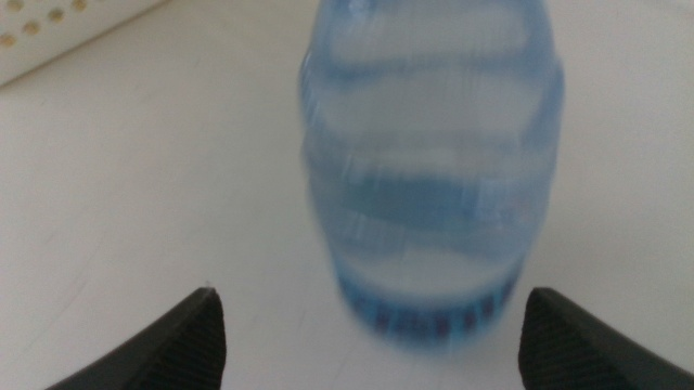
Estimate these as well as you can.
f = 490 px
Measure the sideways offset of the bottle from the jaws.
Right: 0.036 m

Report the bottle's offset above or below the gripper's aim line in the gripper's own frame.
Up: 0.006 m

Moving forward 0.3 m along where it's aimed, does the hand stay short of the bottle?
No

